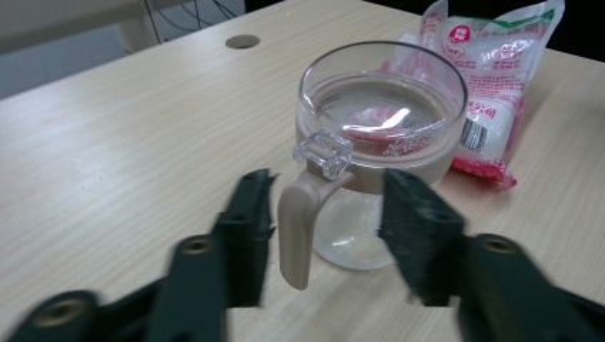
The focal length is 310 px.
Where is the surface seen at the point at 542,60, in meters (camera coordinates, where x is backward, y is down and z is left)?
(-0.386, -0.139, -0.302)

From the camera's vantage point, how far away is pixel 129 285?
0.189 m

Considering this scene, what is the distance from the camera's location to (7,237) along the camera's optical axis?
21.1 cm

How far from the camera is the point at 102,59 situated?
179.1 cm

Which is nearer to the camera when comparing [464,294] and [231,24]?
[464,294]

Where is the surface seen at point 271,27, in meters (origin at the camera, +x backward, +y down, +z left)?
(-0.467, -0.217, 0.047)

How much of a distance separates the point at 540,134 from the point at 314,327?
27.0cm

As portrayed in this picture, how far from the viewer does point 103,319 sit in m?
0.059

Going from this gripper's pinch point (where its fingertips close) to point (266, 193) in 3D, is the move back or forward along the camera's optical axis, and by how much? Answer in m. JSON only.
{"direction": "back", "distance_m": 0.021}

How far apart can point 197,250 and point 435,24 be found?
0.289 metres

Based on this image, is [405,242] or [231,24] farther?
[231,24]

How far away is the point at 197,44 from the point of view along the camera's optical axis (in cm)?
42.9

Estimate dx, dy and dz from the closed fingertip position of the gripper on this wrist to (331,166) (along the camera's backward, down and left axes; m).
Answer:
(-0.005, -0.009, -0.001)

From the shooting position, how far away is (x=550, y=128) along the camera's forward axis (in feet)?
0.951

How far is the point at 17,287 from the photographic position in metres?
0.187

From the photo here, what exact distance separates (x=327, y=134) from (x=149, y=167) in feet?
0.646

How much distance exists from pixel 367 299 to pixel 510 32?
280mm

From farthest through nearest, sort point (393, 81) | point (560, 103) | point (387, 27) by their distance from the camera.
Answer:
point (387, 27), point (560, 103), point (393, 81)

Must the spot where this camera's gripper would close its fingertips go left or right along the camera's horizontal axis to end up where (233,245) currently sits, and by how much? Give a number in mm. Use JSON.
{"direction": "left", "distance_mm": 27}

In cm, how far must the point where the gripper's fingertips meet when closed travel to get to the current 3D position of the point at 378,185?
3.0

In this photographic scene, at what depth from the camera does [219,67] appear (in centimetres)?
38.0

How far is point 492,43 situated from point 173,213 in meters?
0.314

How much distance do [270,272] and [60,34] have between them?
62.82 inches

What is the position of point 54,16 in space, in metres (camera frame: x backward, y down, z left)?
(-1.240, -0.625, 0.999)

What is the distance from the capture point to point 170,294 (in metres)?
0.056

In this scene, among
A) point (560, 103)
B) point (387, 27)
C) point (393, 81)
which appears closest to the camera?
point (393, 81)

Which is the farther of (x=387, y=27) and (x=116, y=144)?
(x=387, y=27)
